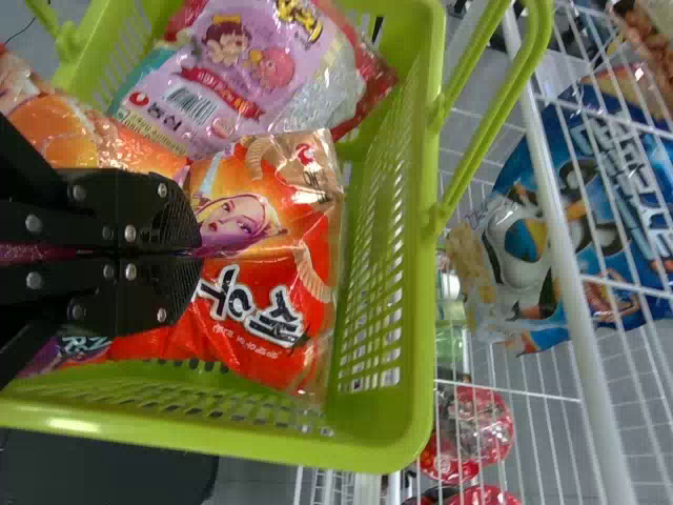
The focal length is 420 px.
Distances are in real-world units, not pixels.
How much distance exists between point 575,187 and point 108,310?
44.7 cm

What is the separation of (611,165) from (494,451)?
0.359 metres

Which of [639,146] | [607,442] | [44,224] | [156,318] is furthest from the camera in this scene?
[639,146]

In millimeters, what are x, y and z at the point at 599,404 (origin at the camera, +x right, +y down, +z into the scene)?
(122, 73, 193)

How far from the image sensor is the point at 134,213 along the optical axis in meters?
0.131

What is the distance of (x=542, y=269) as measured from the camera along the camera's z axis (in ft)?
1.434

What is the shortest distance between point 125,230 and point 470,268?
46.5cm

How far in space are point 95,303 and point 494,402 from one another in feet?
1.794

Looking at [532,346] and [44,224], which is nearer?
[44,224]

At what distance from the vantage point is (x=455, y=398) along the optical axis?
54.9 cm

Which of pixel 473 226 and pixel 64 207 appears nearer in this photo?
pixel 64 207

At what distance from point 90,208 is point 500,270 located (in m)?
0.443

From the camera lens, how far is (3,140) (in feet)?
0.302

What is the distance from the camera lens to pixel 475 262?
0.520 meters

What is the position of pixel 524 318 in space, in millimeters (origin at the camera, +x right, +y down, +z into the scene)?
(199, 74, 449)

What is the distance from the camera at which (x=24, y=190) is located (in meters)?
0.101

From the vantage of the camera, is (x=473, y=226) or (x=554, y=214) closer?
(x=554, y=214)

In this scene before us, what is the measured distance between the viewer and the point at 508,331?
48.6cm

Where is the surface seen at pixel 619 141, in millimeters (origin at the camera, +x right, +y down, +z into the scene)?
(276, -108, 406)

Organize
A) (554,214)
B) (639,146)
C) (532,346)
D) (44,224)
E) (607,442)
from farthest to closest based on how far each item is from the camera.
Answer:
1. (532,346)
2. (639,146)
3. (554,214)
4. (607,442)
5. (44,224)

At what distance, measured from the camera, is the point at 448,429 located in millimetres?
555

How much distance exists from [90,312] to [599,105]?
485 millimetres

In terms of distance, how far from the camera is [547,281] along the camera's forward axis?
0.432 m
